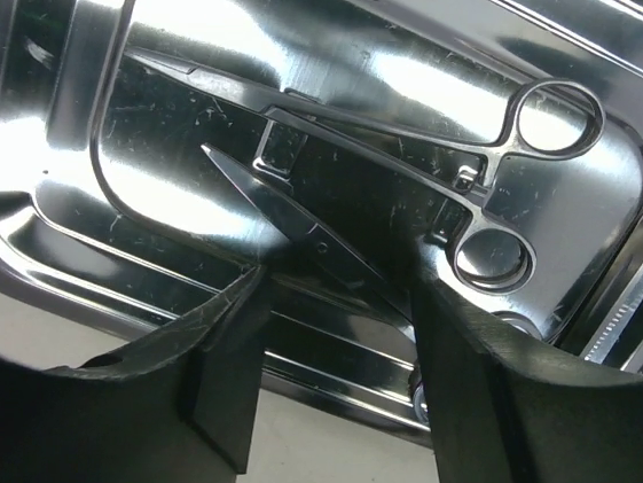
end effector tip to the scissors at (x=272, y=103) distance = 0.06 metres
